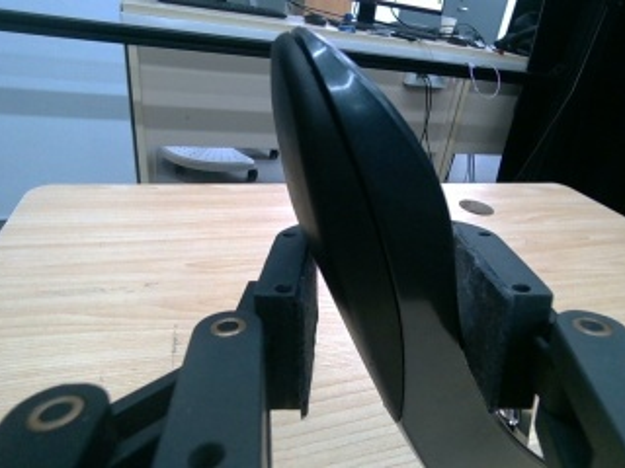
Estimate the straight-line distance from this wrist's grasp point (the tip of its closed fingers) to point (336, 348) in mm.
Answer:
223

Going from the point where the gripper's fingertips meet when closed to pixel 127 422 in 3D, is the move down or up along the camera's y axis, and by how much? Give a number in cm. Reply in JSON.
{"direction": "down", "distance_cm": 2.0}

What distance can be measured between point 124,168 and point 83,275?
1.153 meters

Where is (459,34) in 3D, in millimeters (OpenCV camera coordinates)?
(668, -905, 1867)

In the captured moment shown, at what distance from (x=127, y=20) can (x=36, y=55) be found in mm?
262

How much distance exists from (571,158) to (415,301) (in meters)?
1.635

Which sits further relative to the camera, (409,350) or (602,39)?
(602,39)

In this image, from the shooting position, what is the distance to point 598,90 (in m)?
1.304

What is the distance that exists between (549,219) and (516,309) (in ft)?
1.960

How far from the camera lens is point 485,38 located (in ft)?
6.347

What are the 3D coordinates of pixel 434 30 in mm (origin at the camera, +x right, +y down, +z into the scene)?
(533, -888, 1805)

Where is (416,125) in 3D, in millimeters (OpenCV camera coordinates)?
(413, -426, 1644)

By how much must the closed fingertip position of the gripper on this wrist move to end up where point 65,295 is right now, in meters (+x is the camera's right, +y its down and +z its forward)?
(-0.208, 0.041, 0.228)

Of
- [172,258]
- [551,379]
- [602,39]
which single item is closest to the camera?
[551,379]

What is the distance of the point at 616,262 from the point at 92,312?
559 mm

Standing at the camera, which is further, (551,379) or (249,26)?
(249,26)

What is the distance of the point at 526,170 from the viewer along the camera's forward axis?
1.478m

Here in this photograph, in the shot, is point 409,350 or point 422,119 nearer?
point 409,350

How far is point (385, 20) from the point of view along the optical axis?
1.862 meters

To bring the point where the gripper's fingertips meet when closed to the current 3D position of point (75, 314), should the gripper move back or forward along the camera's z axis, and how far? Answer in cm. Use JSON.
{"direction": "forward", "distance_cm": 21.1}

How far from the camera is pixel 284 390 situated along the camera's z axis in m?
0.078

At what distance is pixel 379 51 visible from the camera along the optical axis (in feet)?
4.108

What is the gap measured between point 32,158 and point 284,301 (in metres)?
1.517

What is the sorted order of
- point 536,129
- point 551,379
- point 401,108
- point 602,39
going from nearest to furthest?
point 551,379
point 602,39
point 536,129
point 401,108

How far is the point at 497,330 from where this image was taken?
0.244 feet

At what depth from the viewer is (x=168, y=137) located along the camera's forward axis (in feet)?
4.809

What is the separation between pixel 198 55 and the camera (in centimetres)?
135.0
